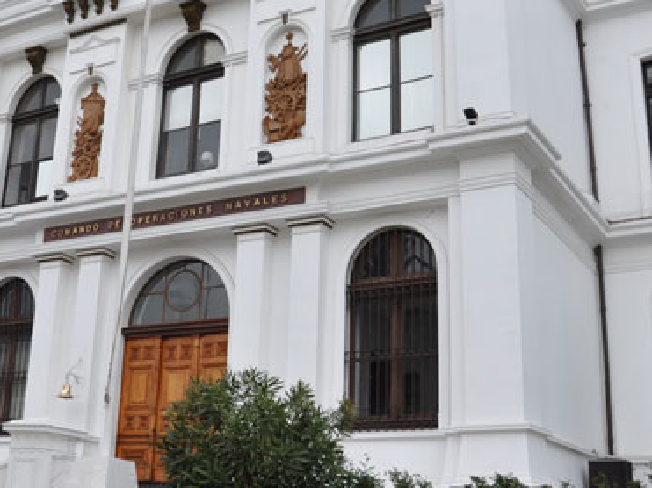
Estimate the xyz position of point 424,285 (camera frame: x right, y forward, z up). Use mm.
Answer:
(1734, 18120, -726)

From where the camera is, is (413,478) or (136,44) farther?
(136,44)

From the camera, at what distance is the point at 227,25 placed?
21709mm

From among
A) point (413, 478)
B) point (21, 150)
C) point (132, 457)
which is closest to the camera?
point (413, 478)

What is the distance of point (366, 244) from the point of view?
18929 millimetres

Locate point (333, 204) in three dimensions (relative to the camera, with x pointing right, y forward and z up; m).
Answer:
(0.13, 18.93, 0.74)

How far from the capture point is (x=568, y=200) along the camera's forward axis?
19165mm

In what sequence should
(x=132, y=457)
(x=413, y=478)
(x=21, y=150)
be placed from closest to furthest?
(x=413, y=478)
(x=132, y=457)
(x=21, y=150)

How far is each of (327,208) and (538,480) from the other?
609cm

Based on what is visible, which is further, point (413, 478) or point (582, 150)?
point (582, 150)

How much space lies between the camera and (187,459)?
14.3 metres

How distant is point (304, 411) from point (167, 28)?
1127cm

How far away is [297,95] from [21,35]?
8.73 metres

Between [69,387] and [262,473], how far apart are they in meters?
7.20

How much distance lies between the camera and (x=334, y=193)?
1912 cm

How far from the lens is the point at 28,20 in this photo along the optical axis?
79.7 ft

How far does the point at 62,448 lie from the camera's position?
18136 millimetres

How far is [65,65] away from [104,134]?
8.04ft

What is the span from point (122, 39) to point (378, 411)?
10.5 m

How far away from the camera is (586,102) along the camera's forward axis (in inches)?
879

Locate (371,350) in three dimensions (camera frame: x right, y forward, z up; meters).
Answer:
(0.80, 18.18, -1.88)

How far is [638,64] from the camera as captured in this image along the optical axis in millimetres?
22074

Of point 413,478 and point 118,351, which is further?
point 118,351
